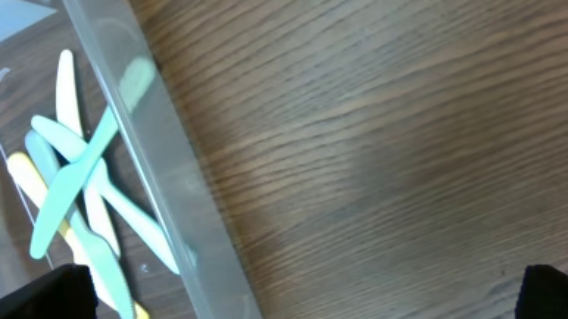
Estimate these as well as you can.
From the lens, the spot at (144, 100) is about 31.5 centimeters away.
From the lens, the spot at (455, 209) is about 33.8 centimeters away.
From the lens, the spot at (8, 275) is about 43.3 centimeters away.
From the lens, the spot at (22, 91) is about 39.7 centimeters away.
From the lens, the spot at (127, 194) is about 38.8 centimeters away.
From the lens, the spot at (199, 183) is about 36.1 centimeters away.
